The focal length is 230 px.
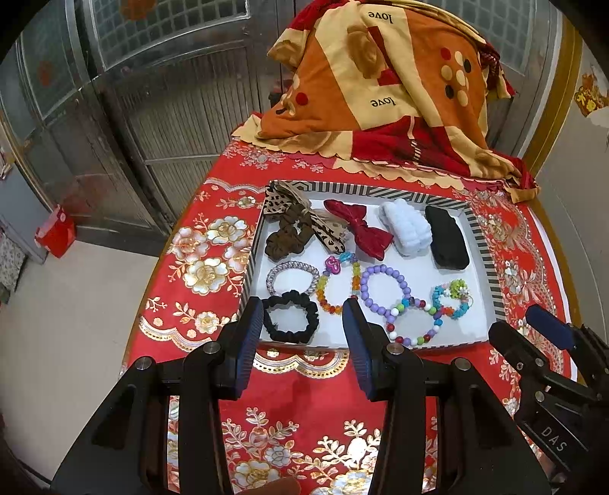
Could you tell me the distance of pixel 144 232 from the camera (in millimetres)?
1324

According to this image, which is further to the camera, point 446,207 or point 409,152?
point 409,152

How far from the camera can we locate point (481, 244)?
0.927 feet

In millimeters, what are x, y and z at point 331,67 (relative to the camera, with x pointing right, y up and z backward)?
(64, 386, -388)

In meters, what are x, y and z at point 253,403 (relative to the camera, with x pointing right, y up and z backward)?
(-0.051, -0.165, -0.208)

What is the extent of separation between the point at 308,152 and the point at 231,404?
1.429 ft

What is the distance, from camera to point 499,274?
283 millimetres

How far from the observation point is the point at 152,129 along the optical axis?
0.73 m

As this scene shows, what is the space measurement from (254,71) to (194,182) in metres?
0.60

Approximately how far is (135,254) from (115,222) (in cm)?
29.2

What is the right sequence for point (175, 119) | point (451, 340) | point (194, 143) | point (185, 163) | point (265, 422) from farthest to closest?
1. point (185, 163)
2. point (194, 143)
3. point (175, 119)
4. point (451, 340)
5. point (265, 422)

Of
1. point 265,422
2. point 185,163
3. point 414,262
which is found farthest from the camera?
point 185,163

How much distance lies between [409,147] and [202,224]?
1.368 ft

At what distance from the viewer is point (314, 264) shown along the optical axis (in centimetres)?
29.9

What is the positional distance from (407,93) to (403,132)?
97 millimetres

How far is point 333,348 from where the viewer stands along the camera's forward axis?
209 mm

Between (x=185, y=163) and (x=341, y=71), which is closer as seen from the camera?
(x=341, y=71)

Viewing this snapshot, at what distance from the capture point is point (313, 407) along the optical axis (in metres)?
0.21

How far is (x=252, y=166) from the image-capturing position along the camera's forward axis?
42.4 cm

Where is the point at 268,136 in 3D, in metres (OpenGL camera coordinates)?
(-0.069, 0.241, -0.457)

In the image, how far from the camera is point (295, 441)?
0.18 m

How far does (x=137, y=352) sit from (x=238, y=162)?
0.37 meters

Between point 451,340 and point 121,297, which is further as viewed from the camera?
point 121,297
